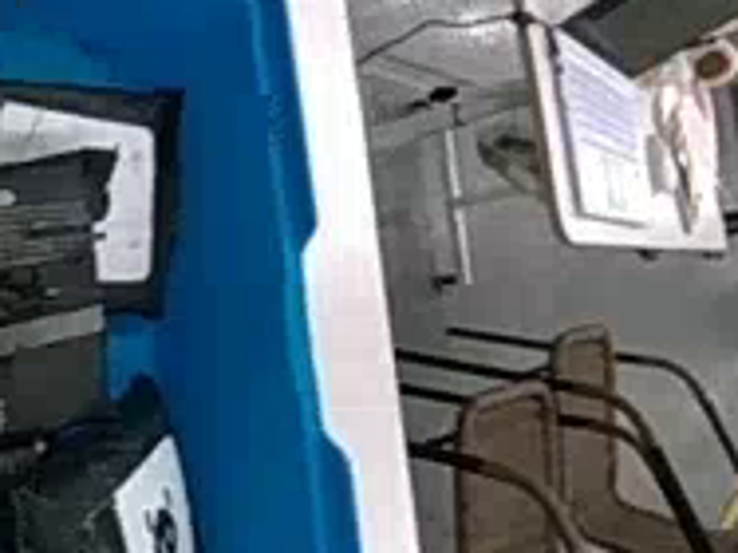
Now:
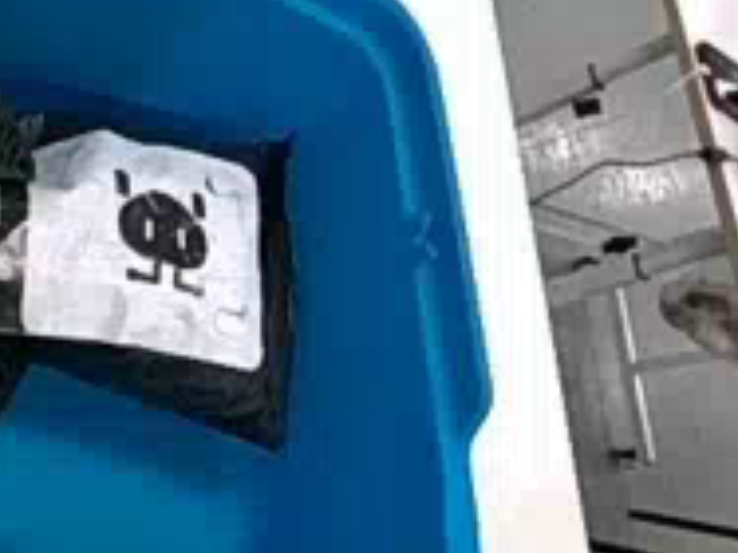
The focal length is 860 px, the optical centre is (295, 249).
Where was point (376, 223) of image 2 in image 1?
[240, 100]
